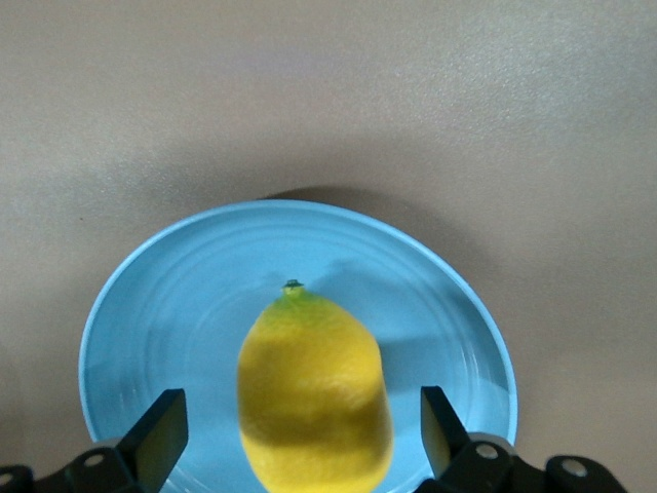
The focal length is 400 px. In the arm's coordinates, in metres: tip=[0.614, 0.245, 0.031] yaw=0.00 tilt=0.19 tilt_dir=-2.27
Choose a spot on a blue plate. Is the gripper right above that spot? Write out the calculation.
Blue plate: pixel (164, 307)
Going straight down, the gripper lands at: (304, 392)
Gap right in the image ≈ -0.070 m
Gap up in the image ≈ 0.025 m
Image right, in the arm's axes = (cos(yaw), sin(yaw)) = (cos(0.00), sin(0.00)) = (1.000, 0.000)
Image up, in the arm's axes = (-sin(yaw), cos(yaw)) = (0.000, 1.000)
Move = gap right × image right + gap up × image up = -0.070 × (1.000, 0.000) + 0.025 × (0.000, 1.000) = (-0.070, 0.025) m
Goal = tip + move = (0.614, 0.245) + (-0.070, 0.025) = (0.544, 0.270) m
Distance to move = √((-0.070)² + 0.025²) = 0.074 m
Lined up (within 0.02 m)? 0.074 ≥ 0.02, so no
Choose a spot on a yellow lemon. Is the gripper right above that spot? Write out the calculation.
Yellow lemon: pixel (313, 395)
Going straight down, the gripper lands at: (304, 392)
Gap right in the image ≈ 0.008 m
Gap up in the image ≈ 0.018 m
Image right, in the arm's axes = (cos(yaw), sin(yaw)) = (cos(0.00), sin(0.00)) = (1.000, 0.000)
Image up, in the arm's axes = (-sin(yaw), cos(yaw)) = (0.000, 1.000)
Move = gap right × image right + gap up × image up = 0.008 × (1.000, 0.000) + 0.018 × (0.000, 1.000) = (0.008, 0.018) m
Goal = tip + move = (0.614, 0.245) + (0.008, 0.018) = (0.622, 0.263) m
Distance to move = √(0.008² + 0.018²) = 0.01970 m
Lined up (within 0.02 m)? 0.01970 < 0.02, so yes
